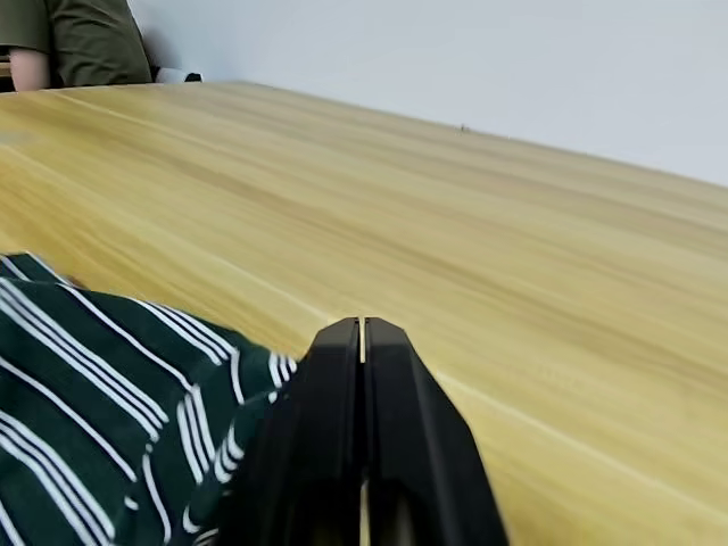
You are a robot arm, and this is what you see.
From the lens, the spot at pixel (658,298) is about 27.8cm away.
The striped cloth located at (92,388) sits 15.5cm from the camera.
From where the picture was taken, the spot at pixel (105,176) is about 39.2cm away.
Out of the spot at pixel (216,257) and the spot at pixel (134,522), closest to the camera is the spot at pixel (134,522).
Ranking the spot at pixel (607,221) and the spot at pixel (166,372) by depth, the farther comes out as the spot at pixel (607,221).
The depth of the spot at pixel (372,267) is 28.5cm.
